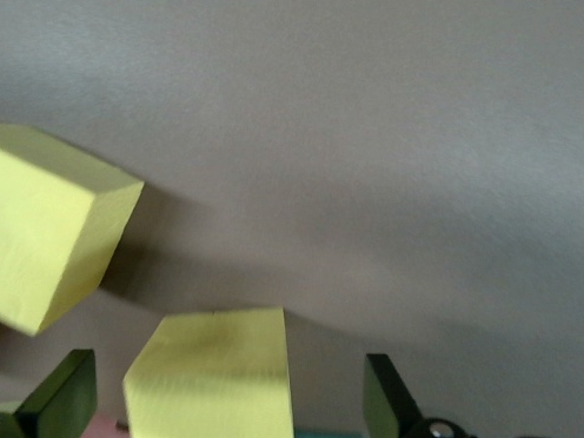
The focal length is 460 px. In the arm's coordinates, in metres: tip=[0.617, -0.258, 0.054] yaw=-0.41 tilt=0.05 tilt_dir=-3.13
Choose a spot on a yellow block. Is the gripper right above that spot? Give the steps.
Yellow block: pixel (214, 399)
Spot straight below the gripper: (230, 376)
Error right in the picture ≈ -0.006 m
Error up in the picture ≈ -0.007 m
Picture right, in the arm's axes = (cos(yaw), sin(yaw)) = (cos(-0.41), sin(-0.41)) = (0.917, -0.399)
Picture up, in the arm's axes = (-sin(yaw), cos(yaw)) = (0.399, 0.917)
Move = error right × picture right + error up × picture up = -0.006 × (0.917, -0.399) + (-0.007) × (0.399, 0.917) = (-0.008, -0.004) m
New position = tip + move = (0.617, -0.258) + (-0.008, -0.004) = (0.609, -0.262) m
Distance to move = √((-0.008)² + (-0.004)²) = 0.009 m
Lined up (within 0.02 m)? 0.009 < 0.02, so yes
